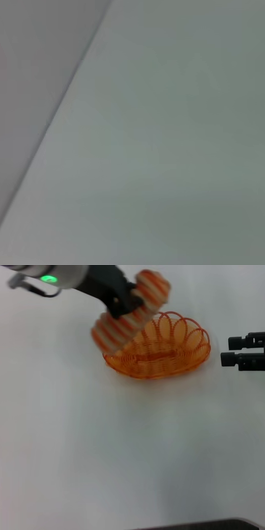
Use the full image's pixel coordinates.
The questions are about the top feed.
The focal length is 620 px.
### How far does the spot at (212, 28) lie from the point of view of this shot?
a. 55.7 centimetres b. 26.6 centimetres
a

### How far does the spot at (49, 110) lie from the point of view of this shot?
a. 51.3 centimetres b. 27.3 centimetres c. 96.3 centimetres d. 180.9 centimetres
a

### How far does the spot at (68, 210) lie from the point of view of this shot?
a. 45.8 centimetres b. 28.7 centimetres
a

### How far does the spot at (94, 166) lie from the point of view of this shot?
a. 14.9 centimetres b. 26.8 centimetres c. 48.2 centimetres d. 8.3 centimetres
c

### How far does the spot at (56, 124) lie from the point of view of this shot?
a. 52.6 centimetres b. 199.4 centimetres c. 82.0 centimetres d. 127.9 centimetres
a

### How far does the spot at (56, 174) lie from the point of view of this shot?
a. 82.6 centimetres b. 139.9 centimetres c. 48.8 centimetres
c

